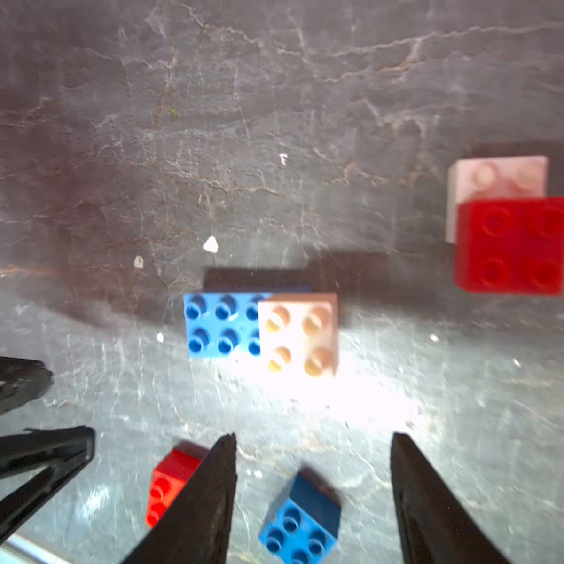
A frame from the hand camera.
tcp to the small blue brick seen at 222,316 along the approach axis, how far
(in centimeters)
6.9 cm
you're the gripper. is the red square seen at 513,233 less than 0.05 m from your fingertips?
no
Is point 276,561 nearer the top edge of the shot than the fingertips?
no
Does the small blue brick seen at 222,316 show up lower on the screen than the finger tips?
no
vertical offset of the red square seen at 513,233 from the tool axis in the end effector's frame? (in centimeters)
5.1 cm up
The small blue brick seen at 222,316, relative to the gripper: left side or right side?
left
